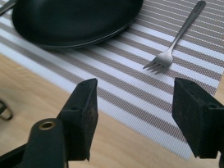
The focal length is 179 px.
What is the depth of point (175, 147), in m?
0.182
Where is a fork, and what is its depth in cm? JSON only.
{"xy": [177, 36], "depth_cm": 25.6}
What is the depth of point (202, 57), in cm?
23.9
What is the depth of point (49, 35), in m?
0.270
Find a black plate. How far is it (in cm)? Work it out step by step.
Position in the image: (75, 9)
Edges: (12, 14), (137, 14)
Apparent size = 137 − 12 = 125 px
Real size ≈ 19.7 cm
Depth = focal length × real size / apparent size = 179 × 19.7 / 125 = 28.2 cm
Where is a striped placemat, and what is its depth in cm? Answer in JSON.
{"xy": [140, 92], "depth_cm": 21.9}
